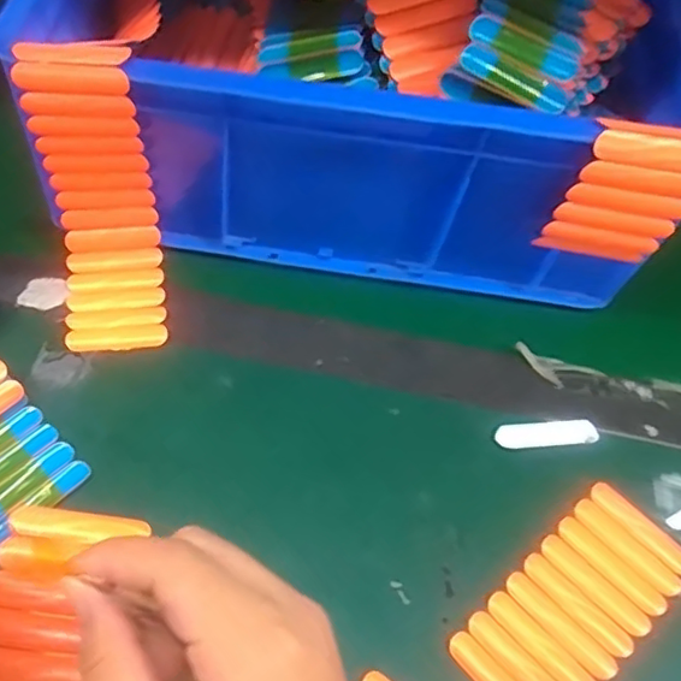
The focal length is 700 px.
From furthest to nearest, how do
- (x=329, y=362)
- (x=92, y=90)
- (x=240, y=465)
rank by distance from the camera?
(x=329, y=362) → (x=240, y=465) → (x=92, y=90)

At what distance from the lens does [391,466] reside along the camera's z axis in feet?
1.348

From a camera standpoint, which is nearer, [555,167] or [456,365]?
[555,167]

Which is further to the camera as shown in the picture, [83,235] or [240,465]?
[83,235]

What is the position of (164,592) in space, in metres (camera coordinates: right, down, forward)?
(-0.053, 0.076, 0.202)

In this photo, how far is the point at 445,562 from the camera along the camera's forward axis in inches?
15.15

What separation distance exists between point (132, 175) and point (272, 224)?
98 millimetres

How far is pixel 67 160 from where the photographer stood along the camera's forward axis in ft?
1.330

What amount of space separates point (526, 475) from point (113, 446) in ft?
0.784

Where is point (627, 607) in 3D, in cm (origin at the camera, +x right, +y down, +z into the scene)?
(14.8, 14.0, 38.7)

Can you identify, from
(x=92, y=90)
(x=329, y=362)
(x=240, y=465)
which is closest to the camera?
(x=92, y=90)

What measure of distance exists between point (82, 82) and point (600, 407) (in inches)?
13.97

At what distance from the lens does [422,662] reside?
0.356m

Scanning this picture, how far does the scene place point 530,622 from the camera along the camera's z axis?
1.222 feet

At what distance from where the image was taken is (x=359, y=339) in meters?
0.456

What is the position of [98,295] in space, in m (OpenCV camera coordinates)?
(-0.161, -0.030, 0.444)

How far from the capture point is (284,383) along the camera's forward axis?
1.407 feet

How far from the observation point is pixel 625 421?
1.464 feet

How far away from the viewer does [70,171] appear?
0.414m

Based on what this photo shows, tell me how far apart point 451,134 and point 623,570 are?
0.252m

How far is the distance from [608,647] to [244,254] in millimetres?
312

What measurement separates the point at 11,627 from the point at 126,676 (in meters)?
0.120
